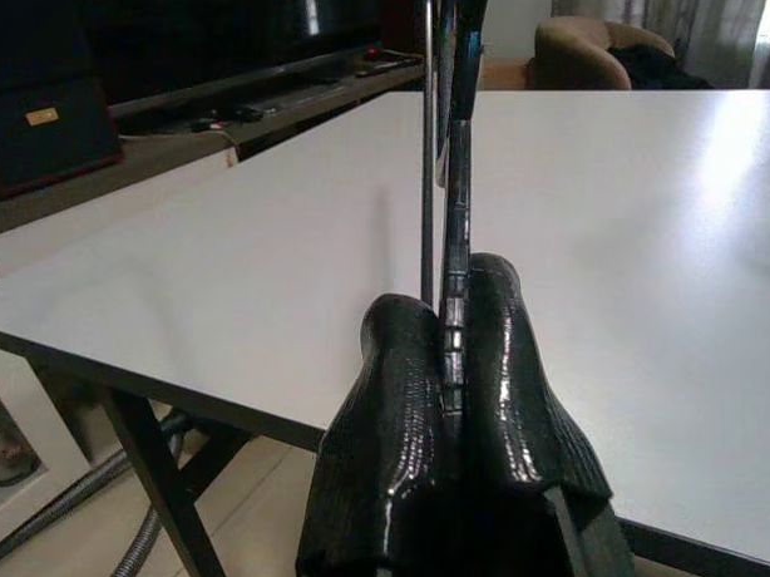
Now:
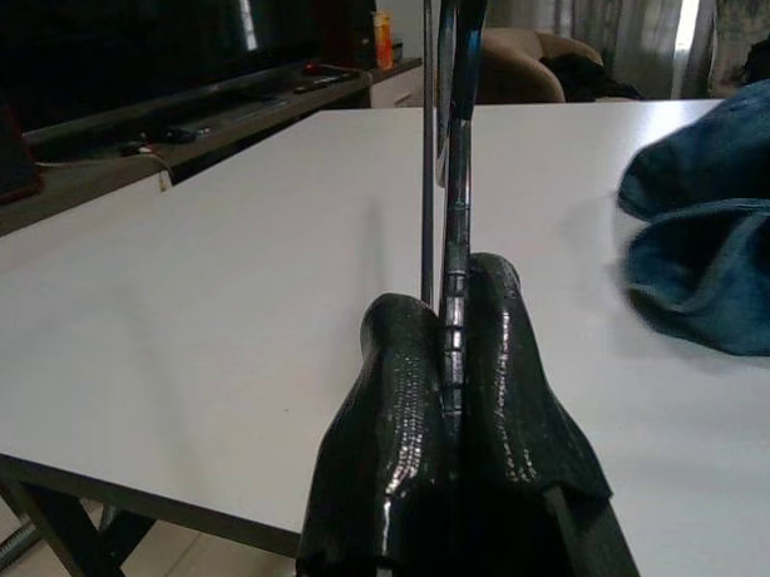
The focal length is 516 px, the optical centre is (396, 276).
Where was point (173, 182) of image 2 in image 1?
[239, 159]
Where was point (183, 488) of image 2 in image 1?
[278, 410]
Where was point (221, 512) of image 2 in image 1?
[312, 431]
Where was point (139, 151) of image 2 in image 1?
[210, 127]
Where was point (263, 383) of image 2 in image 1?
[345, 329]
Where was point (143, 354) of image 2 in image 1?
[234, 299]
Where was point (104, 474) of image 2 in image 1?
[208, 394]
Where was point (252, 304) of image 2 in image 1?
[330, 262]
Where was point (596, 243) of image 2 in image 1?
[665, 224]
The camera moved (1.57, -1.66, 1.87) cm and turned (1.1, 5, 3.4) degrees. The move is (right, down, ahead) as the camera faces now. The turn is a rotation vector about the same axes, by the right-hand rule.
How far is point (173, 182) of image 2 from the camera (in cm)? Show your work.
Match in image 1: (239, 159)
Lens distortion: small
Without the rotation = (239, 159) rotated by (-1.1, -5, -3.4) degrees = (182, 177)
Parallax in x = 182 − 173 = 9 px, too small to triangulate
Estimated depth ≈ 122.8 cm
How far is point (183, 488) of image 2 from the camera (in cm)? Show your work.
Match in image 1: (278, 410)
Lens distortion: small
Without the rotation = (278, 410) rotated by (-1.1, -5, -3.4) degrees = (238, 432)
Parallax in y = 432 − 488 = -56 px
Pixels from centre = 432 − 276 = 156 px
Depth = (focal length × move down − pixels from centre × move ahead) ÷ parallax = (516 × (-1.66) − 156 × 1.87) ÷ (-56) = (-856.56 − 291.72) ÷ (-56) = -1148.28 ÷ (-56) = 20.5 cm
